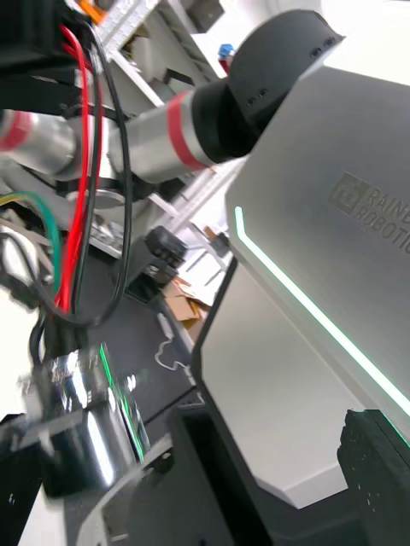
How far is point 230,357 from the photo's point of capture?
23.3 centimetres

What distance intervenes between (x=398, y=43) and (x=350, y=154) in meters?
0.062

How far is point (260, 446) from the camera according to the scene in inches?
7.65

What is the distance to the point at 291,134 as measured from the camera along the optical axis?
0.208 metres

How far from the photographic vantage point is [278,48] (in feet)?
0.914

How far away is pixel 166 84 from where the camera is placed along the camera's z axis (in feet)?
8.724

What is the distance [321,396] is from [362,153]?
0.404 ft

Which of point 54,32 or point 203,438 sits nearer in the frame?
point 54,32

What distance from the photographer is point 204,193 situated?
2695mm

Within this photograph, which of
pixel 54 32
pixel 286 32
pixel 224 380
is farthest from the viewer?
pixel 286 32

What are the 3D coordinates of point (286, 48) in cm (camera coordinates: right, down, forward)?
(7.0, -18.7, 27.6)

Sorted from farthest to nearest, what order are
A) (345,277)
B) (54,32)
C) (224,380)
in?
(224,380) → (54,32) → (345,277)

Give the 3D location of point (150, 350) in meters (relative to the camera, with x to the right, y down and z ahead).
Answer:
(-0.395, 0.606, 2.581)

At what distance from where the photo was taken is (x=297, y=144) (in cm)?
20.2

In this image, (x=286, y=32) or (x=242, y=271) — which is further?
(x=286, y=32)

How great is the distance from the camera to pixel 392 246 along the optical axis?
0.143 metres

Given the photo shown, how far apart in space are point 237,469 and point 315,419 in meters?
0.075

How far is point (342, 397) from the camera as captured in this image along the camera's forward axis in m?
0.158

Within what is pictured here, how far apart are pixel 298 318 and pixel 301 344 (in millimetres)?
18

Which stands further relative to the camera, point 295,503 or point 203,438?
point 203,438

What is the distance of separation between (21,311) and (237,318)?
2.068 ft

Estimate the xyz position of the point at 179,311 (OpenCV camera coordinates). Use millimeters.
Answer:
(-201, 362, 3030)

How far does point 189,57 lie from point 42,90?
2931 millimetres
